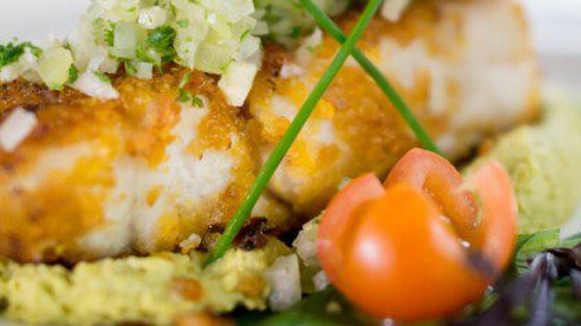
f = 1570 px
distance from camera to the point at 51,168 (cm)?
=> The point at 51,168 sits about 26.0 cm away.
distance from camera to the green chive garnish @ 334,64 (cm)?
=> The green chive garnish @ 334,64 sits about 26.5 cm away.
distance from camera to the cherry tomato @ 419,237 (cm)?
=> The cherry tomato @ 419,237 sits about 24.2 cm away.
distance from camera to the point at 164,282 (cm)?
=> The point at 164,282 sits about 25.3 cm away.
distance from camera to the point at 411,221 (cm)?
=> The point at 411,221 sits about 24.4 cm away.
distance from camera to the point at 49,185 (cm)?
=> The point at 49,185 sits about 25.9 cm away.
